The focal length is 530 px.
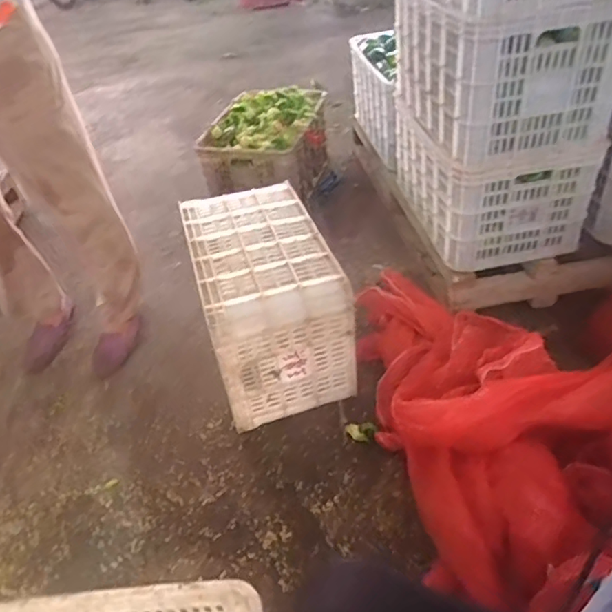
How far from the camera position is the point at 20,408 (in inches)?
51.73

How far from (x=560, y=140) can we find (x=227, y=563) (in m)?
1.091

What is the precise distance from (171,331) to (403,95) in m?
0.870

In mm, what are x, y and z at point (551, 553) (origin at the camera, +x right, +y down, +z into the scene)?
(369, 372, 796)

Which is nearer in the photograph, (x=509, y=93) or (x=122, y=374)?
(x=509, y=93)

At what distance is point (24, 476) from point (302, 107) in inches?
55.74

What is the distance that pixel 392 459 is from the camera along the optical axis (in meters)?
1.092

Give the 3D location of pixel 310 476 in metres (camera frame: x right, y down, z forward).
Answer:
(0.009, 0.346, 1.080)

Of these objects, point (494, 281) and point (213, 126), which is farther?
point (213, 126)

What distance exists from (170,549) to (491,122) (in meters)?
1.040

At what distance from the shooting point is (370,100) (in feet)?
5.689

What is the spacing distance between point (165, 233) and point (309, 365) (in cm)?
89.4

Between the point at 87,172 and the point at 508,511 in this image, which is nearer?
the point at 508,511

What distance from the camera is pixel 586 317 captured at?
1345 millimetres

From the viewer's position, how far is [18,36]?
940 millimetres

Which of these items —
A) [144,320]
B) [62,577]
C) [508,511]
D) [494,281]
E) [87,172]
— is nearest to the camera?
[508,511]

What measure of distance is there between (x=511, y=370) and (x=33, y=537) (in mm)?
998

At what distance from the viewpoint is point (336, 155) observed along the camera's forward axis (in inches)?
85.33

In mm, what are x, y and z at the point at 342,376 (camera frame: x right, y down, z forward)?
(80, 155, 1161)

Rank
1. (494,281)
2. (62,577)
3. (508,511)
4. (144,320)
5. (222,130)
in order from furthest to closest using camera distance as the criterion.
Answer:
(222,130)
(144,320)
(494,281)
(62,577)
(508,511)

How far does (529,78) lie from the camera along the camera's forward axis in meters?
1.041

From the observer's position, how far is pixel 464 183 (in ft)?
3.696

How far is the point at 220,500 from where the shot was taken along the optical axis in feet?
3.466
